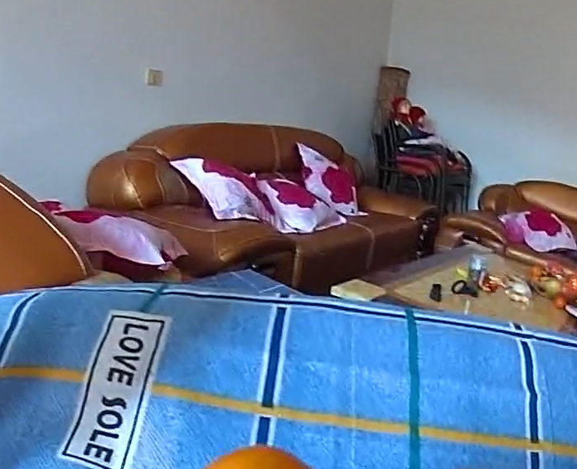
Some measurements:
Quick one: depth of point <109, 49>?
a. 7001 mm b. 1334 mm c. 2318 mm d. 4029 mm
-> c
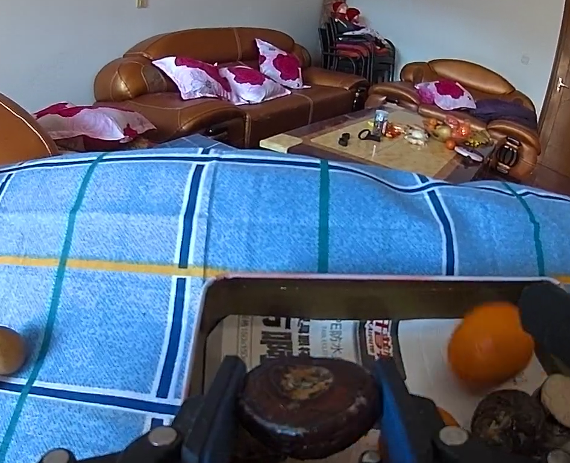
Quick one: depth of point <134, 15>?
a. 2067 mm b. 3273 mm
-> a
